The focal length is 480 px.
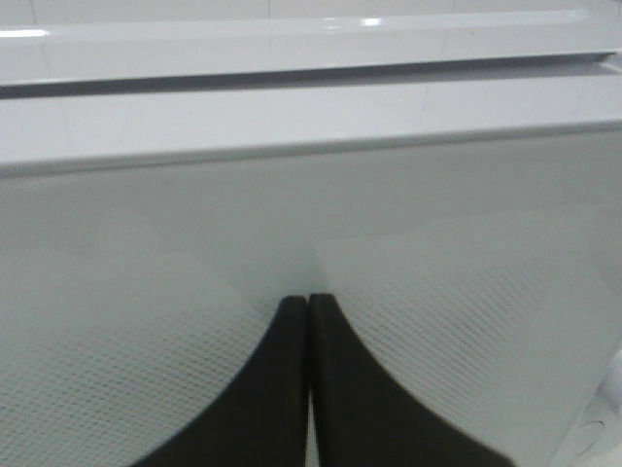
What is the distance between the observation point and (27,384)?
117 mm

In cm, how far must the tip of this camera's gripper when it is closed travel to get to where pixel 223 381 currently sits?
2.9

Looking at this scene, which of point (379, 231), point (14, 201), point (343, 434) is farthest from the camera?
point (379, 231)

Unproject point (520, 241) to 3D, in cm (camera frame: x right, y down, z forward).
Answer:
(5.6, 0.8, 12.9)

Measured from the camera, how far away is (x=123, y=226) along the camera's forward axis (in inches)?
4.03

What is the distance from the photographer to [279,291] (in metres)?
0.120

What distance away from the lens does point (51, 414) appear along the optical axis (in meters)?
0.123

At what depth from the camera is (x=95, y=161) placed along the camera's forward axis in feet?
0.311

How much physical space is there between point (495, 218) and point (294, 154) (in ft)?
0.184

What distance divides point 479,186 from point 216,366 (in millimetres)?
82

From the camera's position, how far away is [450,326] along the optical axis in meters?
0.140

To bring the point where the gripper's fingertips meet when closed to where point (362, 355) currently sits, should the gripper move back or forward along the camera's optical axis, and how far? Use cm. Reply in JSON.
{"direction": "back", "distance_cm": 3.3}

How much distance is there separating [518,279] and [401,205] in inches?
1.85

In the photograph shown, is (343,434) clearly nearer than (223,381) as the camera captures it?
Yes

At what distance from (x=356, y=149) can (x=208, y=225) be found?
37 mm

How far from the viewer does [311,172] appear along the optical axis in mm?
106

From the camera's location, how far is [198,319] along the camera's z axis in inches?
4.67

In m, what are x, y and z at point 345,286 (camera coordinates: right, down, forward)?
(0.009, 0.019, 0.124)

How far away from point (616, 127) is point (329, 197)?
0.071 meters

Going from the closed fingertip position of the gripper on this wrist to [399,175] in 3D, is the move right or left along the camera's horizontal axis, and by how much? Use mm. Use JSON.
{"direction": "right", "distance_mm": 21}

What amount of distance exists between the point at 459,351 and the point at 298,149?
85 millimetres

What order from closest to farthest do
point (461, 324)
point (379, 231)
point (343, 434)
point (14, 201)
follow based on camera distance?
point (343, 434), point (14, 201), point (379, 231), point (461, 324)

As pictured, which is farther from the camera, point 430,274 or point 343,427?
point 430,274

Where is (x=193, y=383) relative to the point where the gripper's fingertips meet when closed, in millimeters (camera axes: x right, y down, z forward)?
(-31, 14, 8)

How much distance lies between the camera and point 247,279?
11.6 cm

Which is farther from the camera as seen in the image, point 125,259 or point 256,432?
point 125,259

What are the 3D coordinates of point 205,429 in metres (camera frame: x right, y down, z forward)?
(-0.014, 0.030, 0.067)
